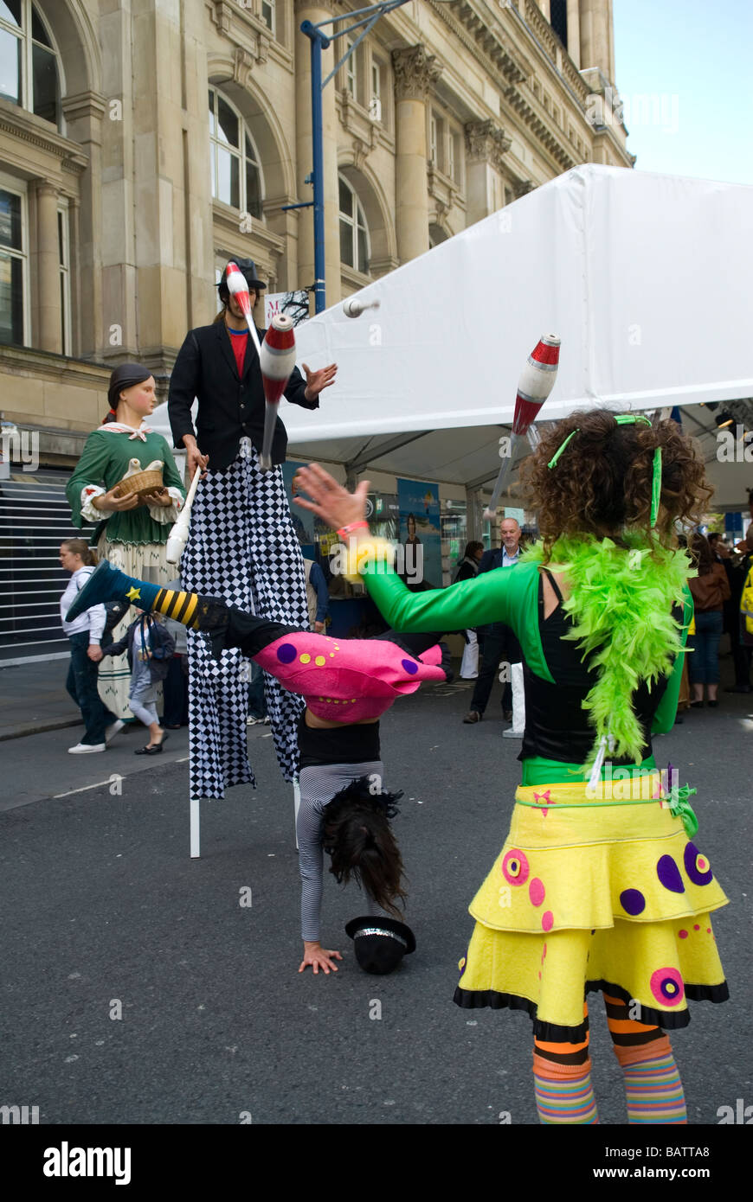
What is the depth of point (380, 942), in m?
3.305
